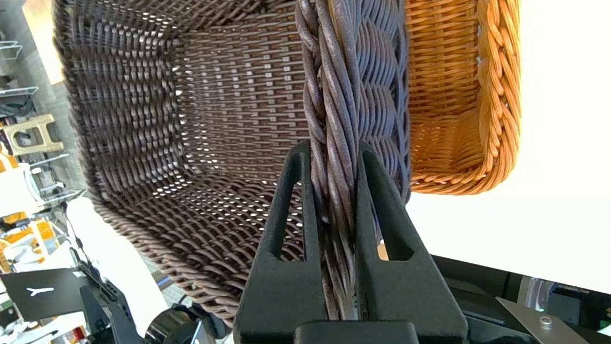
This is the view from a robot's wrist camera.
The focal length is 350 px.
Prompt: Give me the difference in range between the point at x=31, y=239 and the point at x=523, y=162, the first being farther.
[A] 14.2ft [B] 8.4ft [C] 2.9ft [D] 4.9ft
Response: A

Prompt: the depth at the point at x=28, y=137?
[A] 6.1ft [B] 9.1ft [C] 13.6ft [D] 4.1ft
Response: C

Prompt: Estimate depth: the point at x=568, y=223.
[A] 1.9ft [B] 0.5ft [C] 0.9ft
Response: C

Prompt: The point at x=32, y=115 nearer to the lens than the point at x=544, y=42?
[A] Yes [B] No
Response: B

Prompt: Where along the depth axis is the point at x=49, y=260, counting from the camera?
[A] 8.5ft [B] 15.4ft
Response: B

